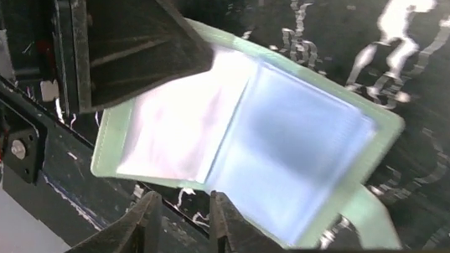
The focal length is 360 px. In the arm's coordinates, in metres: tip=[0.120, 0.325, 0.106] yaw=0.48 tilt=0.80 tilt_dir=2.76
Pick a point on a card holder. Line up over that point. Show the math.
Card holder: pixel (284, 146)
Going straight down, the gripper lands at: (265, 151)
Gap right in the image ≈ 0.010 m
Gap up in the image ≈ 0.005 m
Image right, in the arm's axes = (cos(yaw), sin(yaw)) = (cos(0.48), sin(0.48)) = (0.887, 0.462)
Image up, in the arm's axes = (-sin(yaw), cos(yaw)) = (-0.462, 0.887)
Move = gap right × image right + gap up × image up = 0.010 × (0.887, 0.462) + 0.005 × (-0.462, 0.887) = (0.007, 0.009) m
New position = tip + move = (0.120, 0.325) + (0.007, 0.009) = (0.127, 0.334) m
Distance to move = √(0.007² + 0.009²) = 0.011 m
Lined up before moving (within 0.02 m)? 0.011 < 0.02, so yes
